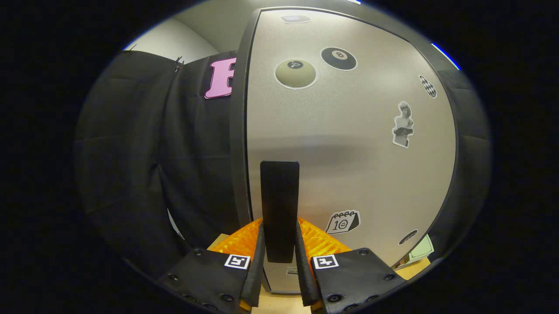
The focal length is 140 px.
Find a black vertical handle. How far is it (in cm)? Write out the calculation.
Location: (278, 171)
Opposite edges: (262, 211), (297, 211)
Apparent span = 297 - 262 = 35 px
Physical span ≈ 2.8 cm
Distance = focal length * physical span / apparent span = 140 * 2.8 / 35 = 11.2 cm
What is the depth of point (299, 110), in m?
0.124
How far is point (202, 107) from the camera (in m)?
0.611
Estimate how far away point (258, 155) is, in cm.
13.4
